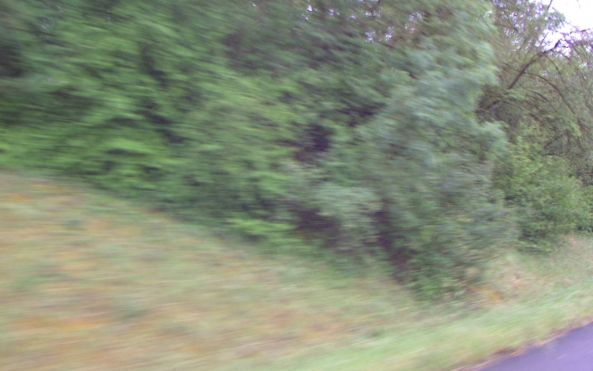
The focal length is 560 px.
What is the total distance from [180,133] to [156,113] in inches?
41.6

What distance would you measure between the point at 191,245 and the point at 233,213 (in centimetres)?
98

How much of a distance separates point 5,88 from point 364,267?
19.7 feet

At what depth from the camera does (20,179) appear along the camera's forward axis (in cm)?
695

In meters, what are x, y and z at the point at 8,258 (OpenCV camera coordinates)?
(-2.96, 0.72, 5.48)

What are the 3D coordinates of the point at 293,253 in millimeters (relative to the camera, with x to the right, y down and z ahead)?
(-55, 960, 8300)

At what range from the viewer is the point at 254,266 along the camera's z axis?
751 centimetres

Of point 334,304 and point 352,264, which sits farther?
point 352,264

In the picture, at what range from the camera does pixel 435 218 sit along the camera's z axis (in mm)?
9877

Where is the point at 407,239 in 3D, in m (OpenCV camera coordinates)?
(1.85, 0.88, 9.65)

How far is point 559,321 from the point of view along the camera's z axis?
7422 mm

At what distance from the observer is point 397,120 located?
1015 cm

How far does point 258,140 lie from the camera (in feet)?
29.1

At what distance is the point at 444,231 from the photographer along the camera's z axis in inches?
369

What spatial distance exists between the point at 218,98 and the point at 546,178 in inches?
538

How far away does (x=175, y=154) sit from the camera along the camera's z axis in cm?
892

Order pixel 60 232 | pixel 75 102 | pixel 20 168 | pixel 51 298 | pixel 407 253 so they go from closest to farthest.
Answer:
pixel 51 298 < pixel 60 232 < pixel 20 168 < pixel 75 102 < pixel 407 253

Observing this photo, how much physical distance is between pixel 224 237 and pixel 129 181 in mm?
1553

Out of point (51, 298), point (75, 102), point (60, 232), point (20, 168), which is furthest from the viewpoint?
point (75, 102)

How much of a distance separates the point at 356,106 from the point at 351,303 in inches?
256

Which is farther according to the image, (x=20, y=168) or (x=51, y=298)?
(x=20, y=168)

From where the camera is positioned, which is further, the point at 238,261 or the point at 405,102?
the point at 405,102

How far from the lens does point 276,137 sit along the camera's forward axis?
9751 mm
